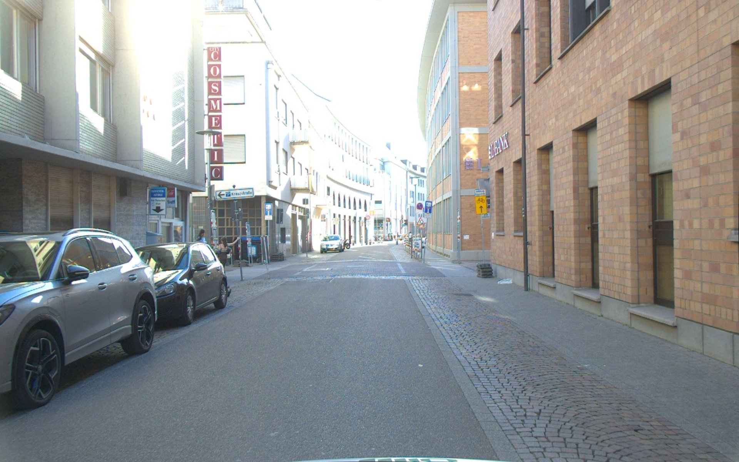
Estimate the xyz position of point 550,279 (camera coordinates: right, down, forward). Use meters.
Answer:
(4.32, 1.23, 15.29)

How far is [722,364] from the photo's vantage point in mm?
7162

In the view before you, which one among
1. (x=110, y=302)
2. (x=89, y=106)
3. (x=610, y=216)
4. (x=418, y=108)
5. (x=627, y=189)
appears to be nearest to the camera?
(x=110, y=302)

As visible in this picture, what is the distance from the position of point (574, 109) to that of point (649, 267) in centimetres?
418

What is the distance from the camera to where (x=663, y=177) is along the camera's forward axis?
396 inches

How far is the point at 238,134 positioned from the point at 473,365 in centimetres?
2914

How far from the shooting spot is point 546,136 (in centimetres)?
1523

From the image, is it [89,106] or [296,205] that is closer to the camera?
[89,106]

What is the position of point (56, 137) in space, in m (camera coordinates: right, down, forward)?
(-6.57, -1.76, 12.80)

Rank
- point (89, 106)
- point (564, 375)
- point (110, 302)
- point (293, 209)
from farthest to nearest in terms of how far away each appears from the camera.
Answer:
point (293, 209), point (89, 106), point (110, 302), point (564, 375)

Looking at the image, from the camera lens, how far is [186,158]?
21.6 m

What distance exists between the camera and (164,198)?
17.4 meters

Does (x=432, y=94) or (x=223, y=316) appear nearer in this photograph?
(x=223, y=316)

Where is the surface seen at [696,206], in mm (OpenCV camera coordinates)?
(4138, -251, 8008)

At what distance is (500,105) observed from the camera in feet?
72.3

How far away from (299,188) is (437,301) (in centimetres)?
2991

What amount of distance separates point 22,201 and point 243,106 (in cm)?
2280

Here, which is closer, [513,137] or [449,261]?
[513,137]

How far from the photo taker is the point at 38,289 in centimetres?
601

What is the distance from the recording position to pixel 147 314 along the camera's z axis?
8.65m

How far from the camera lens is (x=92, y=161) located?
1352 cm

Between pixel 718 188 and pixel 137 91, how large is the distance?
14.1 metres

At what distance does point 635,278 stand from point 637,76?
3.08 m
